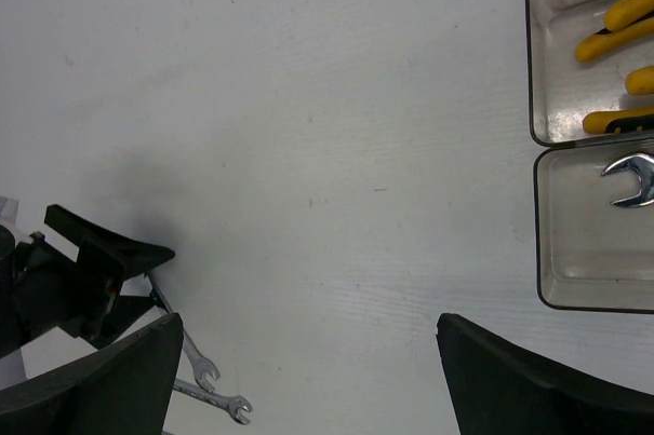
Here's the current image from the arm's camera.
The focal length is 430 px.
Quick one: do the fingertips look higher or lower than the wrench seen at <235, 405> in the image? higher
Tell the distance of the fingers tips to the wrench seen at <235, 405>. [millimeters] 323
